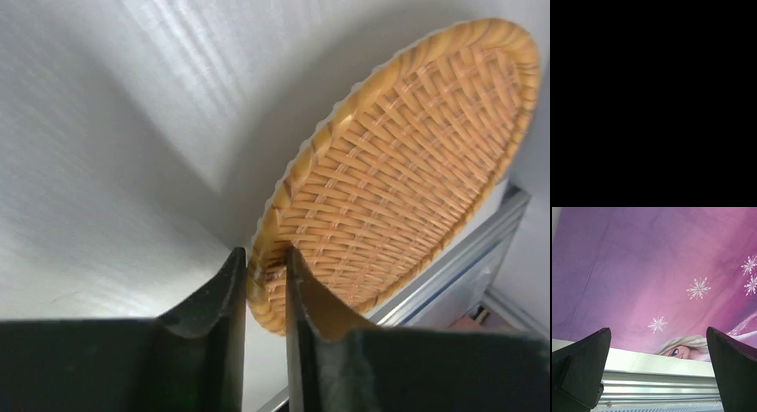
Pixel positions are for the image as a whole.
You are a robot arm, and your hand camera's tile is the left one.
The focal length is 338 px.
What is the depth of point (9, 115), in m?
0.08
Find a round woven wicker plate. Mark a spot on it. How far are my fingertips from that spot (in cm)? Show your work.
Where the fingertips would meet: pixel (266, 254), depth ≈ 14.9 cm
Round woven wicker plate: pixel (403, 162), depth ≈ 15.7 cm
Forward = object depth − fingertip depth = 15.7 − 14.9 = 0.8 cm
Right of the fingertips ≈ 6.4 cm
Down from the fingertips ≈ -4.2 cm
Straight-line distance = √(forward² + right² + down²) = √(0.8² + 6.4² + (-4.2)²) = 7.7 cm
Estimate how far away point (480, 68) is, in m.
0.14
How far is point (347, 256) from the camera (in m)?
0.18
